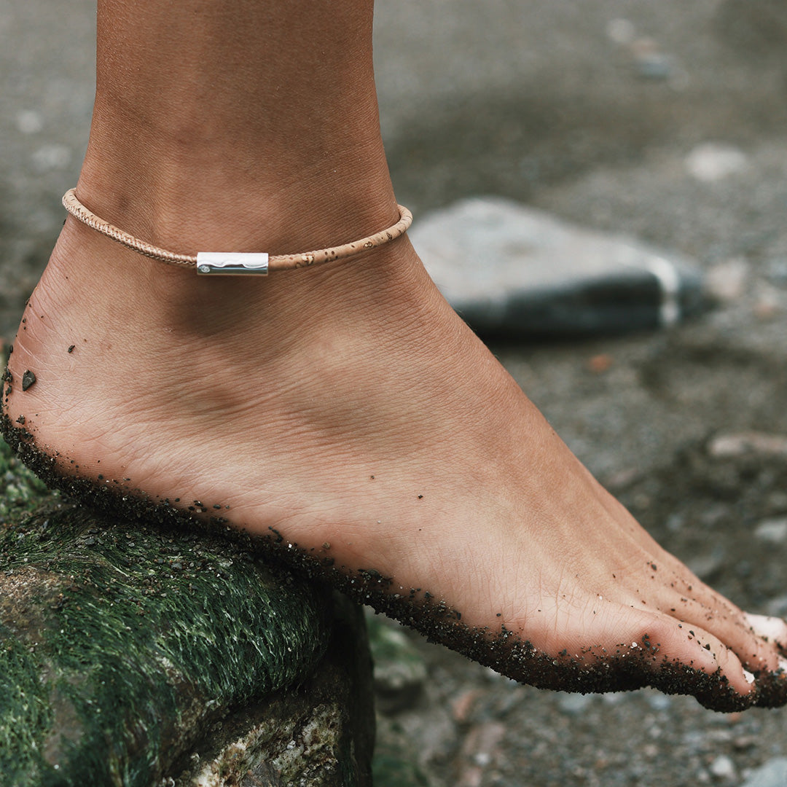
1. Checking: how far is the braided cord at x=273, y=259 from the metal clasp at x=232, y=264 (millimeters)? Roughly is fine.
11 mm
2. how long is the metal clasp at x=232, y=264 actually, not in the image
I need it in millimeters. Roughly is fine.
18 mm
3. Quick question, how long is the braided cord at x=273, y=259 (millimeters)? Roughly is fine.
88 mm
